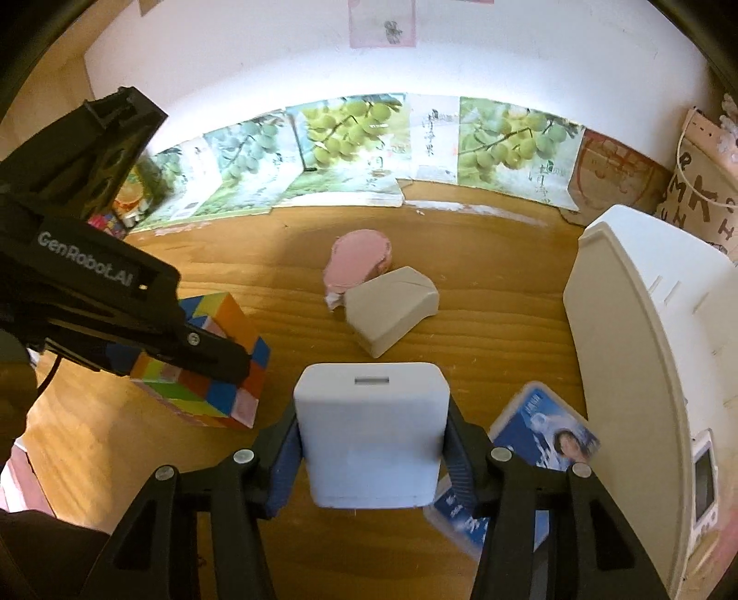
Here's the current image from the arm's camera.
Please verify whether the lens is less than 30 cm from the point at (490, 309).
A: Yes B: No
A: Yes

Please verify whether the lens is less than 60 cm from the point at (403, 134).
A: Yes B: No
A: Yes

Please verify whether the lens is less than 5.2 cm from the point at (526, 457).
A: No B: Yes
A: No

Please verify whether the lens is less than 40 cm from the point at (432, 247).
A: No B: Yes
B: Yes

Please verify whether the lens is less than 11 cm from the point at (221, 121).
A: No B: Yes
A: No

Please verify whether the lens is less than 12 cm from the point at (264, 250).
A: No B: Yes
A: No

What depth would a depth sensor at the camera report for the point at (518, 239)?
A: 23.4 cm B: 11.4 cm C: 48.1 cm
A: 23.4 cm

